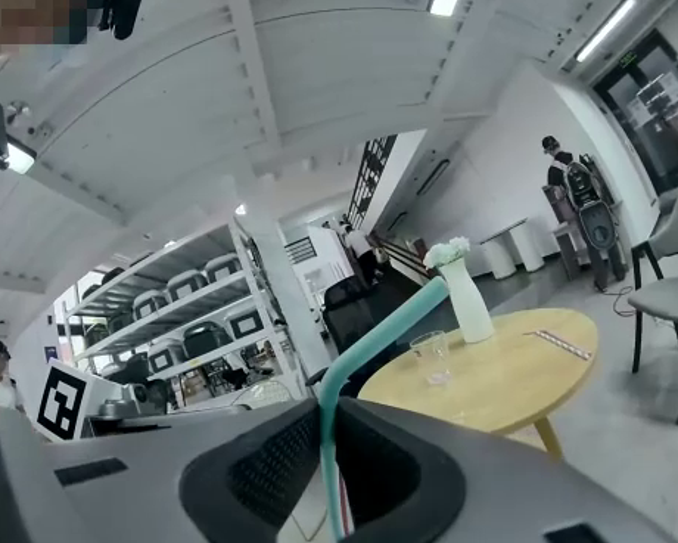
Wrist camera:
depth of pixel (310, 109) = 82 inches
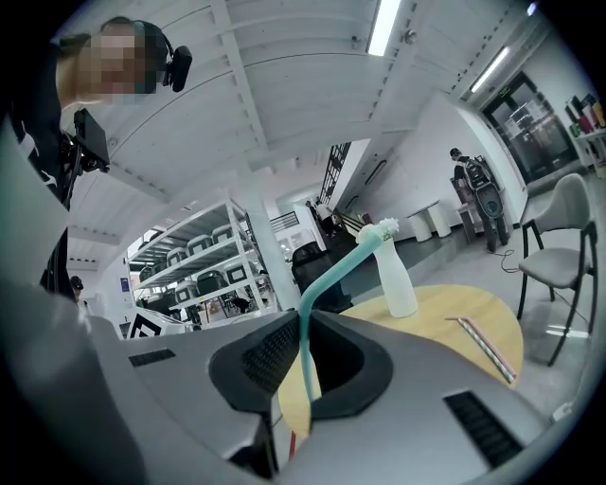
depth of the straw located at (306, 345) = 4 inches
